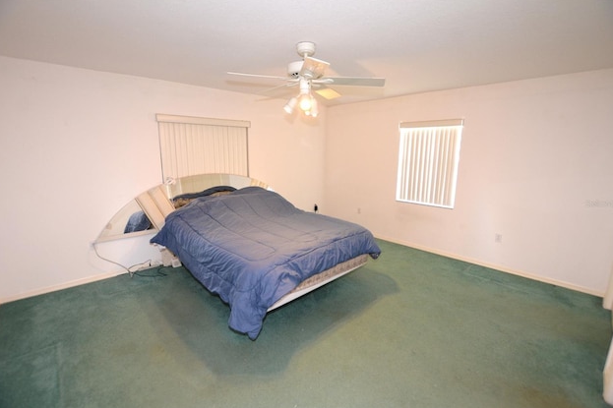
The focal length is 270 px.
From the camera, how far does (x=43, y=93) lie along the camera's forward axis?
2688 millimetres

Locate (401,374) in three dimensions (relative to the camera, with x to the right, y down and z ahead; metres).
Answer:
(0.67, 1.20, 1.92)

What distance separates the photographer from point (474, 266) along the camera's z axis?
12.0ft

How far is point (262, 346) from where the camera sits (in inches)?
85.4

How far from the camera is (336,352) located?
2107 mm

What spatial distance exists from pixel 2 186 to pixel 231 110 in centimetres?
260

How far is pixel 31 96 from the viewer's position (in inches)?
104

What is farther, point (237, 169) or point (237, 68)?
point (237, 169)

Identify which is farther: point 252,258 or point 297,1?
point 252,258

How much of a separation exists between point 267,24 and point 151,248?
9.94ft

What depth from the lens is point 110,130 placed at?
3.09 meters

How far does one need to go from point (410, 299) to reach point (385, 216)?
6.65ft

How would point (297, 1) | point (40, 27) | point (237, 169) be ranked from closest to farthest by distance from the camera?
point (297, 1), point (40, 27), point (237, 169)

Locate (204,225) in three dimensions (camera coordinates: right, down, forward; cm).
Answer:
(-112, 24, 297)

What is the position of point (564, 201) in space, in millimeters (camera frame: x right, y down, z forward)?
(2917, -35, 3073)

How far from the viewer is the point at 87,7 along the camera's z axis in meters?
1.63

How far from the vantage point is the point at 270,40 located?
6.98 ft

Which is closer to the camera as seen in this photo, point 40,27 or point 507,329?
point 40,27

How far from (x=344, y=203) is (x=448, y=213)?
1.88m

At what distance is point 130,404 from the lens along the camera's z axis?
5.44 ft

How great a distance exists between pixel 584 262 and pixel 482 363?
6.97ft

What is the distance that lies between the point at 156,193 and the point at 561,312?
466cm

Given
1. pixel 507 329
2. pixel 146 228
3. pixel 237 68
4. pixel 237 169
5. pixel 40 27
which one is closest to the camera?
pixel 40 27
